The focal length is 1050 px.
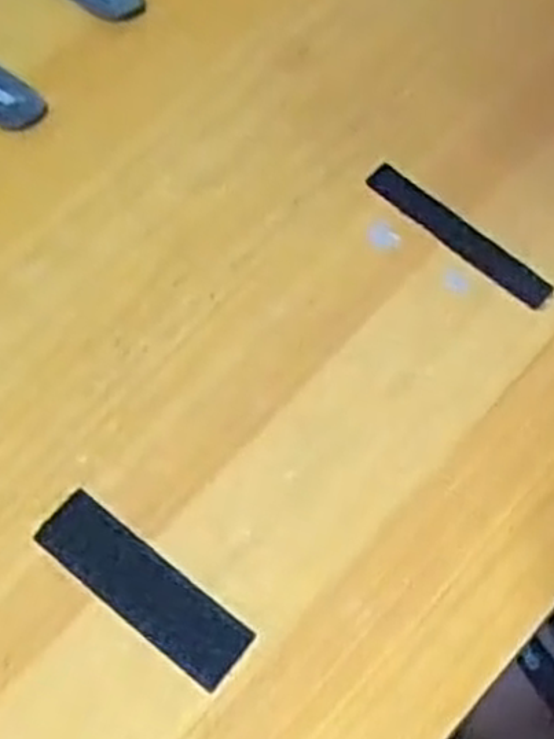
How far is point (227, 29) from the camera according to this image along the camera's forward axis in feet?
1.249

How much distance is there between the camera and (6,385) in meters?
0.332

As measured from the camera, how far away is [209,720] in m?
0.279

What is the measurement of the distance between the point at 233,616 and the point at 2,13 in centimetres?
23.0

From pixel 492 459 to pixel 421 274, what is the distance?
0.210ft

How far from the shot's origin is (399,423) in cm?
31.1

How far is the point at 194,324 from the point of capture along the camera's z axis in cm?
33.6

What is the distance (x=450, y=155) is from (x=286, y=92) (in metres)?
0.063

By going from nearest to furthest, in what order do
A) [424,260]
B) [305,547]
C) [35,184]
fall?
1. [305,547]
2. [424,260]
3. [35,184]

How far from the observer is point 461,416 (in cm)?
30.9

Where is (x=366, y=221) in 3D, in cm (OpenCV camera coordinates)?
(2.9, -4.7, 33.9)

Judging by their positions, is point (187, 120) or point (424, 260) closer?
point (424, 260)

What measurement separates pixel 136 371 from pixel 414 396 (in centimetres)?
8.6

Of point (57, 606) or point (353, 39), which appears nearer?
point (57, 606)

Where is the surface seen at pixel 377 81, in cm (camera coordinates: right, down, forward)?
(3.4, -9.7, 35.7)

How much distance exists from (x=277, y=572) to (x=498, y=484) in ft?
0.223

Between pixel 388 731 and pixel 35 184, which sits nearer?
pixel 388 731

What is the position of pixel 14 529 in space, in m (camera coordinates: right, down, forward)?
(-0.075, 0.046, 0.311)

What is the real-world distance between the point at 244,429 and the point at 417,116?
120 millimetres

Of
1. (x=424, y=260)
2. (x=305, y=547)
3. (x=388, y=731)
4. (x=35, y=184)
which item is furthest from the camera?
(x=35, y=184)

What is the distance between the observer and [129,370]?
331 mm

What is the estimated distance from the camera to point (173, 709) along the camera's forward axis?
28.2cm

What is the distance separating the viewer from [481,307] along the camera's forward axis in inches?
12.56
